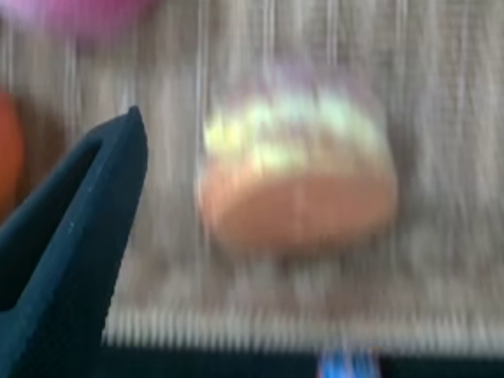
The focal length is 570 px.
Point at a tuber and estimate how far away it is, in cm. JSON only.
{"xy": [297, 174], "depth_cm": 19.0}
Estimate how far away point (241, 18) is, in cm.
25.5
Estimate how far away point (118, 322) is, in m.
0.19
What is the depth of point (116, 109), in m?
0.26
